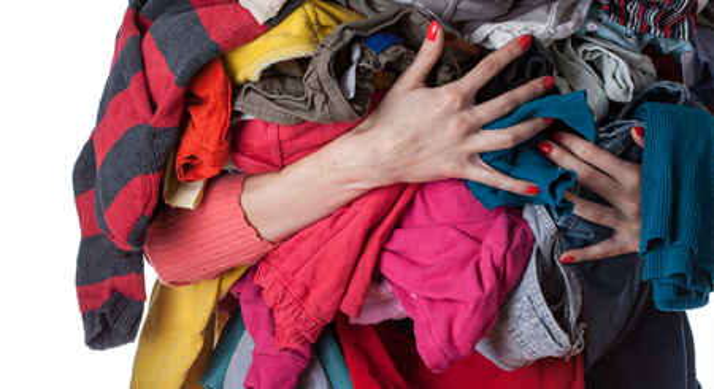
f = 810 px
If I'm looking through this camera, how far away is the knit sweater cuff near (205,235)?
~31.0 in
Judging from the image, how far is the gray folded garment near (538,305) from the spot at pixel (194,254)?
~13.1 in
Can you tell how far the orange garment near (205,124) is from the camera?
~27.8 in
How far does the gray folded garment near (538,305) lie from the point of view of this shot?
~27.9 in
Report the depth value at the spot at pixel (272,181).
~30.4 in
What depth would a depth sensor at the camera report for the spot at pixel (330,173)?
~29.2 in
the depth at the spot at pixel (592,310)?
~29.3 in
